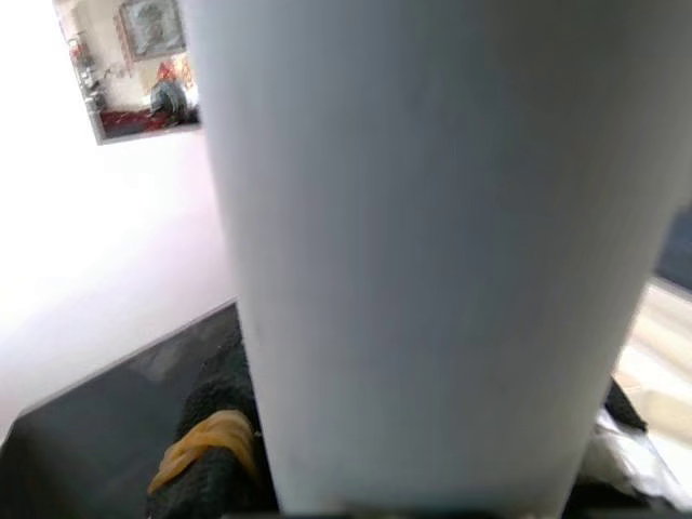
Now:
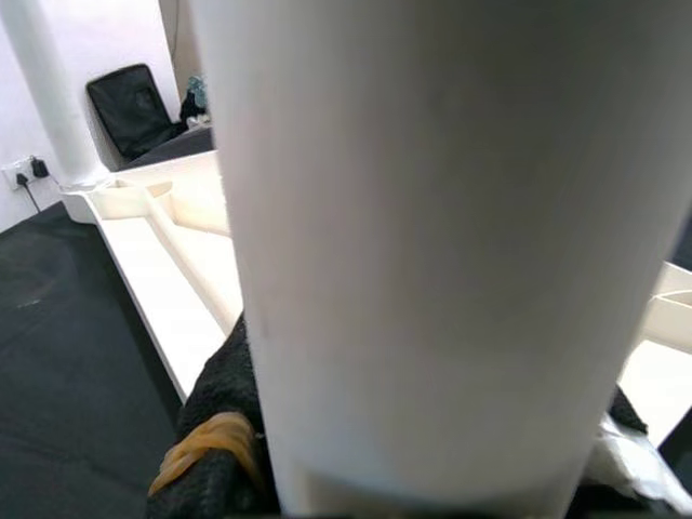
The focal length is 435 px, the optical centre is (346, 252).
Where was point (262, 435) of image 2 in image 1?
on the gripper
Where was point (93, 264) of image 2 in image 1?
hidden
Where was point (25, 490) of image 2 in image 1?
out of view
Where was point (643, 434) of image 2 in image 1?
on the gripper
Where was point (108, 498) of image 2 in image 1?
out of view
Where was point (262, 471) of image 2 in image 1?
on the gripper
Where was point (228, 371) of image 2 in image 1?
on the gripper
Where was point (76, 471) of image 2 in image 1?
out of view
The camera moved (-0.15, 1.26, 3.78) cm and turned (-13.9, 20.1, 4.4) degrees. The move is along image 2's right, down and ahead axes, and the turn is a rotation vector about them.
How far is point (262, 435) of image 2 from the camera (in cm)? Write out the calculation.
Match in image 1: it moves with the camera, so can't triangulate
Depth ≈ 6.8 cm
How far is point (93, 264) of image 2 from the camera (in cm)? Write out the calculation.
Match in image 1: hidden, so can't triangulate
Depth ≈ 36.7 cm
